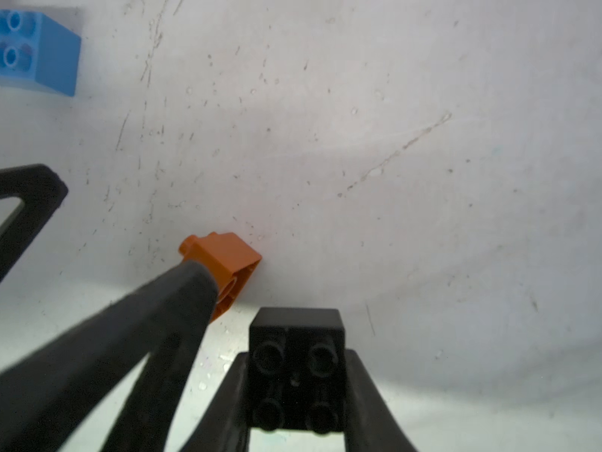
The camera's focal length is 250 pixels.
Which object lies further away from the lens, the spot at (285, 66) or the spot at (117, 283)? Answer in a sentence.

The spot at (117, 283) is the more distant one.

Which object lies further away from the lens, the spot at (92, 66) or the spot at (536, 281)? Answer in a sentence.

The spot at (92, 66) is the more distant one.

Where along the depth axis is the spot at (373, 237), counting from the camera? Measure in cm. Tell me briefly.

Somewhere near 11.2 cm.

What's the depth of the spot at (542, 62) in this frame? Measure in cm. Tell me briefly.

Close to 9.8 cm.

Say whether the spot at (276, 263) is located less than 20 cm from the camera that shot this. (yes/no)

yes

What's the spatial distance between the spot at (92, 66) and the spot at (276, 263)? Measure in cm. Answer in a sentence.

It's about 14.6 cm.

